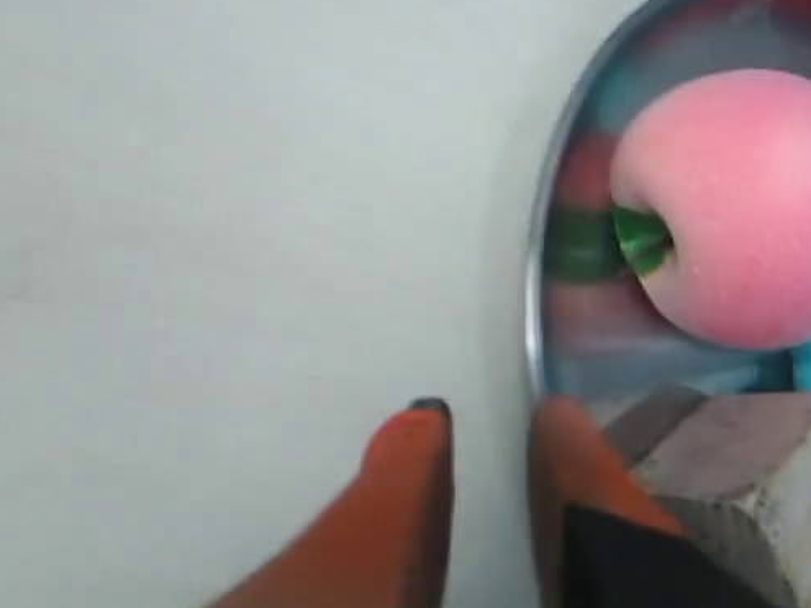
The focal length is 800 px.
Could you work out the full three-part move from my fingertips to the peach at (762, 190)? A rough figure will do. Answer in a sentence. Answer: The hand-frame displacement from the fingertips to the peach at (762, 190) is 7 centimetres right, 1 centimetre up and 10 centimetres forward.
